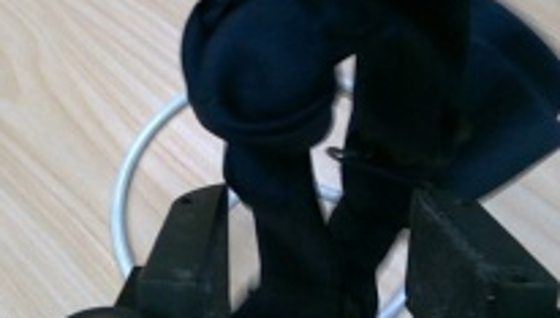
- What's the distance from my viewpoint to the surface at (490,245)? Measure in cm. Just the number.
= 8.1
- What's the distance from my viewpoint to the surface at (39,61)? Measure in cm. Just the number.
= 29.5
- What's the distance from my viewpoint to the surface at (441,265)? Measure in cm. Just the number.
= 8.8
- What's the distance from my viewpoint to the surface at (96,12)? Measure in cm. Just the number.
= 30.8
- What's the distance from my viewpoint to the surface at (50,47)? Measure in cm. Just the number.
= 29.8
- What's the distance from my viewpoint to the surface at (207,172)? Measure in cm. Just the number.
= 26.2
